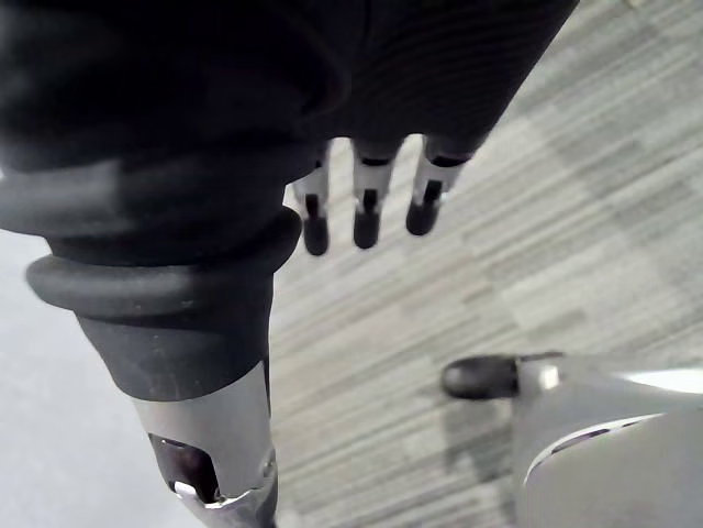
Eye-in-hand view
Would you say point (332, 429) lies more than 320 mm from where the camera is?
yep
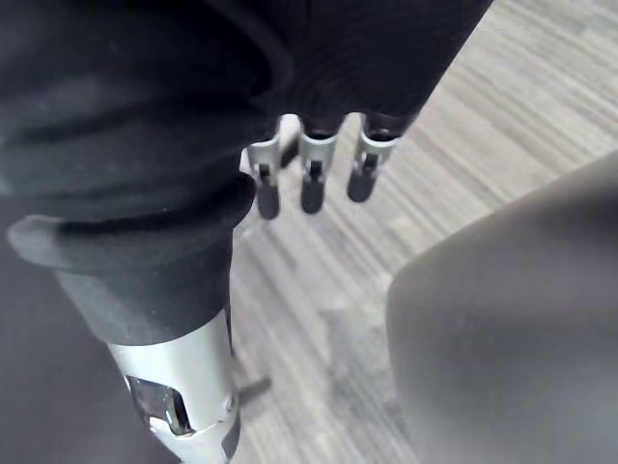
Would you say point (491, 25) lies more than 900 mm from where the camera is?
nope
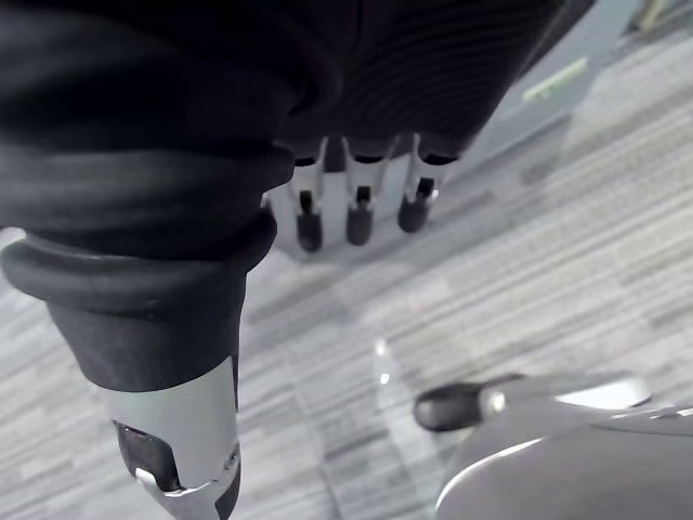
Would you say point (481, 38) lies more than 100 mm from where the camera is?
nope
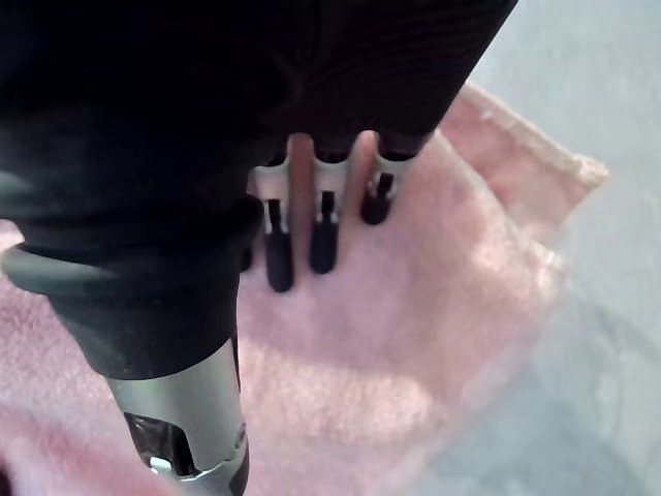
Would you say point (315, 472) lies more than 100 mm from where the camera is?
yep
